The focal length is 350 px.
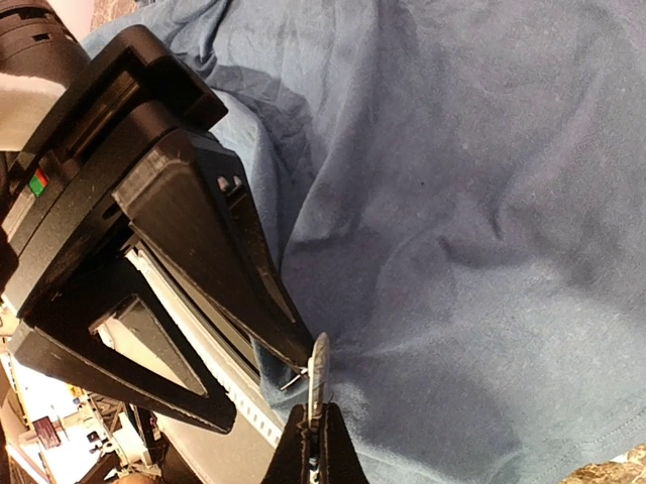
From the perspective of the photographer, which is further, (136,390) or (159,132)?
(136,390)

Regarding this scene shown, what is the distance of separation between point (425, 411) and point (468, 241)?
0.317ft

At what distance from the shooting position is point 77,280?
0.316ft

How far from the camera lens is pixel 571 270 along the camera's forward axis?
0.118 metres

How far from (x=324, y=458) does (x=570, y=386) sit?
5.32 inches

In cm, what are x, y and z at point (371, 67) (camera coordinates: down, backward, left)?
(-8.8, -15.7, -2.9)

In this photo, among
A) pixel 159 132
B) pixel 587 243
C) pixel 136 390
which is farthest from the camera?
pixel 587 243

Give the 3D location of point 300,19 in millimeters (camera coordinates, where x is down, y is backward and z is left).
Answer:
(-133, -177, 8)

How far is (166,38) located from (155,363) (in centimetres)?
29.2

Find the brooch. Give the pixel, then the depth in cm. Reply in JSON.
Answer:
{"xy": [319, 367], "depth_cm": 9.8}

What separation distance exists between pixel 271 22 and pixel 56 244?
19.4cm

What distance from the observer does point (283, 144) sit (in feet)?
0.682

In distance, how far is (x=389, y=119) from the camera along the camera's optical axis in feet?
0.521

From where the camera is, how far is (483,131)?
0.131 metres

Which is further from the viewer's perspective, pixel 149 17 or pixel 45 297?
pixel 149 17

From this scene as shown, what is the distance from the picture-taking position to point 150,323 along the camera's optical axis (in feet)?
0.385

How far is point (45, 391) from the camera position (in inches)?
96.51

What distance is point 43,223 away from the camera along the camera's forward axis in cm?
6.3
